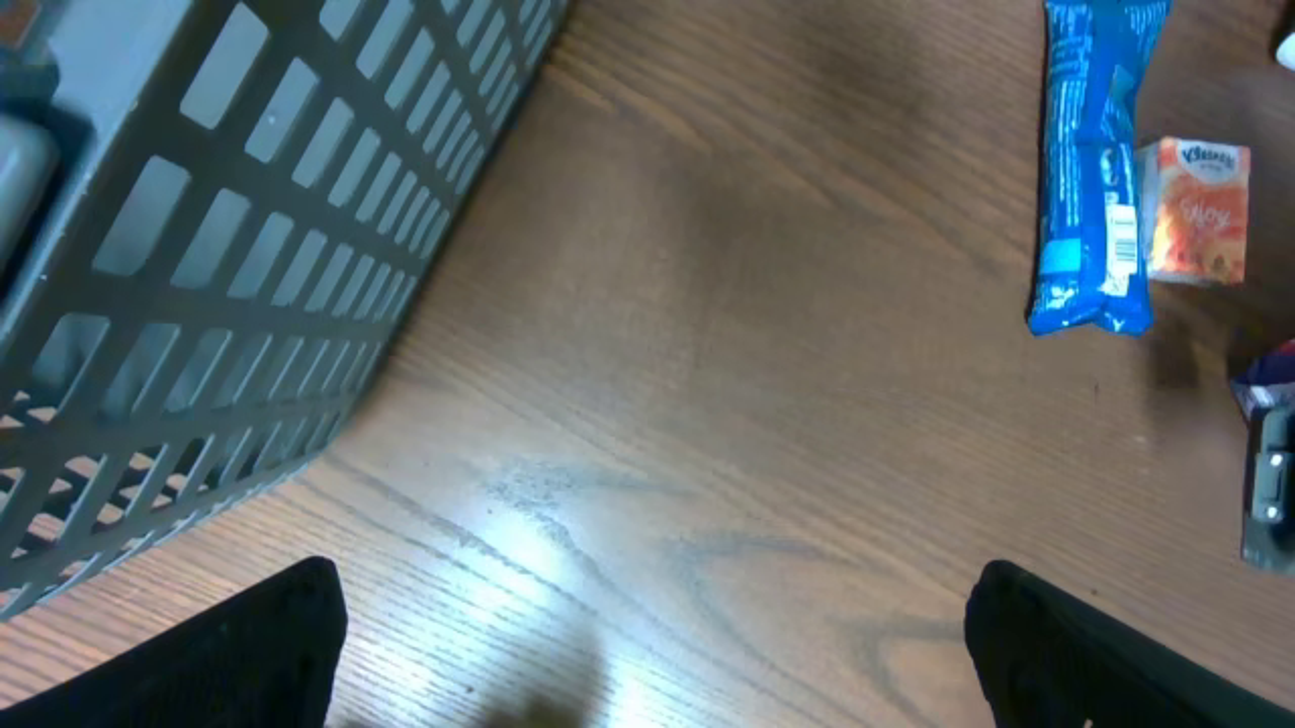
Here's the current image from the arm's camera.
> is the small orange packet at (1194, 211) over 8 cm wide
no
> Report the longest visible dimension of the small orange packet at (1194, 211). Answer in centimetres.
7.7 cm
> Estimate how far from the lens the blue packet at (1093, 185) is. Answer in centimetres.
34.9 cm
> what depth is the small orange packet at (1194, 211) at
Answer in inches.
13.8 in
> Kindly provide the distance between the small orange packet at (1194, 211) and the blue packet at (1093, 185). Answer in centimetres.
5.8 cm
